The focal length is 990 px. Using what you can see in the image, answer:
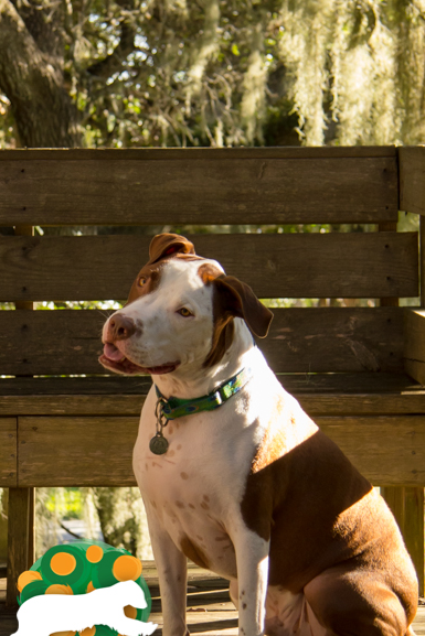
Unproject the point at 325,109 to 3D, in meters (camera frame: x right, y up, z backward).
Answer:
(0.98, 1.82, -8.62)

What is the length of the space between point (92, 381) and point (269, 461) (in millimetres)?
1377

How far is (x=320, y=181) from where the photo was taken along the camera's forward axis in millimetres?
3680

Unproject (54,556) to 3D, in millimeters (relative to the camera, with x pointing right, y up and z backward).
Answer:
(-402, -608, -2519)

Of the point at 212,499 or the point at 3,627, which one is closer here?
the point at 212,499

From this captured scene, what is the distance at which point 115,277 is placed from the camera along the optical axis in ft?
12.0

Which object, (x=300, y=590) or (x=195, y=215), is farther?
(x=195, y=215)

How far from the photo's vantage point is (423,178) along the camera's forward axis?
3325 millimetres

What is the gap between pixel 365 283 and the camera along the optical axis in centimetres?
366

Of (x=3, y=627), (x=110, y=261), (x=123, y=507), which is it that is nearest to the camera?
(x=3, y=627)

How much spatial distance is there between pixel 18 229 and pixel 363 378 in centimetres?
141

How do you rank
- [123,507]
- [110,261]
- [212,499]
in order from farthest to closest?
[123,507] > [110,261] > [212,499]

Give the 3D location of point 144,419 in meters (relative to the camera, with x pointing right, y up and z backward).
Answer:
(-0.16, -0.24, -2.37)

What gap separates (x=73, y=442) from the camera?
10.4 feet

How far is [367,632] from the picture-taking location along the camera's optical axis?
234 cm

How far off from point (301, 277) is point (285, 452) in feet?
4.58

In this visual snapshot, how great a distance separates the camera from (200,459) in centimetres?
224

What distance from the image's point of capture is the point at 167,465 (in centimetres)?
227

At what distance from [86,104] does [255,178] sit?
4.27 metres

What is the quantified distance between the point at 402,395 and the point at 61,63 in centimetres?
476

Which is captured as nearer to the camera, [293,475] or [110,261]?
[293,475]

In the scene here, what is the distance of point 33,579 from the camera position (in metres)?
2.53

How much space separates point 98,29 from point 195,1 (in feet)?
2.80
